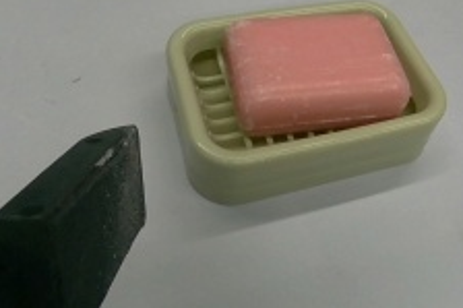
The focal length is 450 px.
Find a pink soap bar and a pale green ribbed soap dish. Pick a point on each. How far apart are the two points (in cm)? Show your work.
Pink soap bar: at (317, 79), depth: about 18.9 cm
Pale green ribbed soap dish: at (242, 168), depth: about 18.0 cm
Gap in the image plane: about 4.8 cm
Depth gap = 18.9 - 18.0 = 0.9 cm
Distance = sqrt(gap in the image plane^2 + depth gap^2) = sqrt(4.8^2 + 0.9^2) = 4.9 cm
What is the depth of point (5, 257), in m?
0.064
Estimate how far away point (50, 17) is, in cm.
25.1
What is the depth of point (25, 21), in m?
0.248
